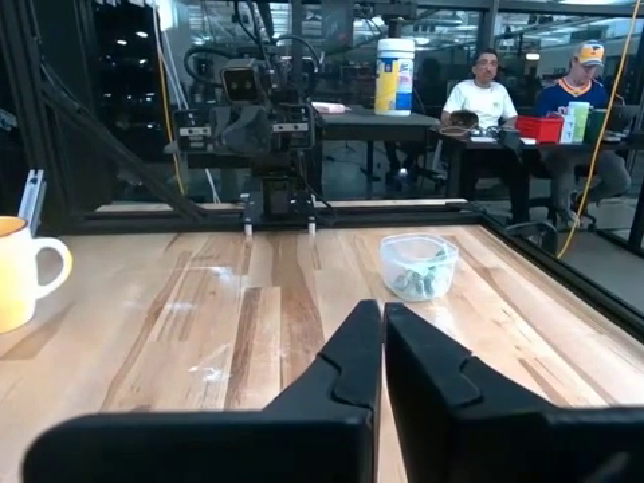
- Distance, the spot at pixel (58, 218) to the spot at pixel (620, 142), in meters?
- 2.860 meters
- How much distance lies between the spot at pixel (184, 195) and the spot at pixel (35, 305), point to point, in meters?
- 0.310 meters
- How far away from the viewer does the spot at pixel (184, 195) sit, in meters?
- 0.764 meters
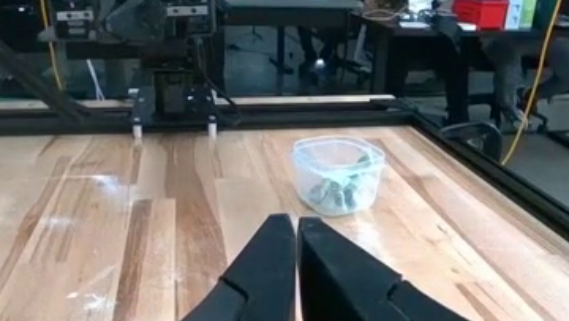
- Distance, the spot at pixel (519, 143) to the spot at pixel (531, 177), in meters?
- 0.538 meters
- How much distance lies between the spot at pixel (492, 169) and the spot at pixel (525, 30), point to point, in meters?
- 2.131 meters
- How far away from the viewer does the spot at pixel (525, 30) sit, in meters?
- 2.468 meters
